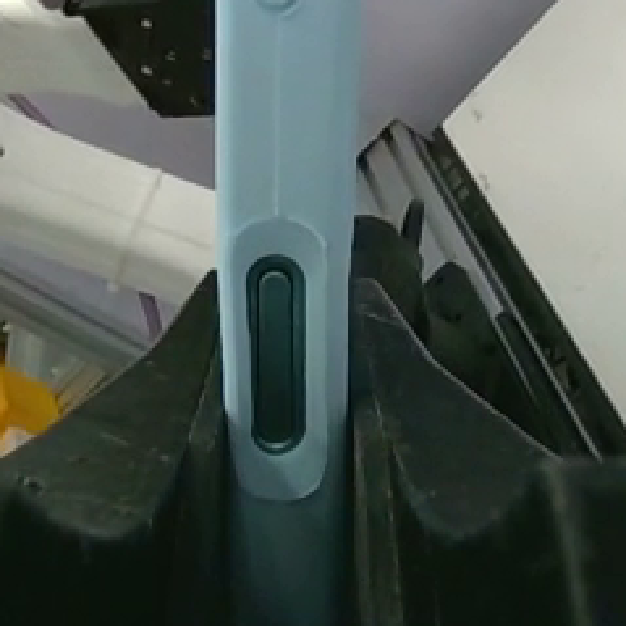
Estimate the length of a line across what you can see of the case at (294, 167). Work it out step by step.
Actual size ~ 1.1 cm
Endpoints: (218, 167), (352, 167)
Apparent size = 352 - 218 = 134 px
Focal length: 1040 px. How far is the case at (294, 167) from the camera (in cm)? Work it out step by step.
Distance from the camera = focal length * actual size / apparent size = 1040 * 1.1 / 134 = 8.5 cm
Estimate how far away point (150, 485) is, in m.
0.07
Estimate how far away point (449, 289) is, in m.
0.65
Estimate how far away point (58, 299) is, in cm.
83.5
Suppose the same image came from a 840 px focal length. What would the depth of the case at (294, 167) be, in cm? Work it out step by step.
Distance from the camera = focal length * actual size / apparent size = 840 * 1.1 / 134 = 6.9 cm
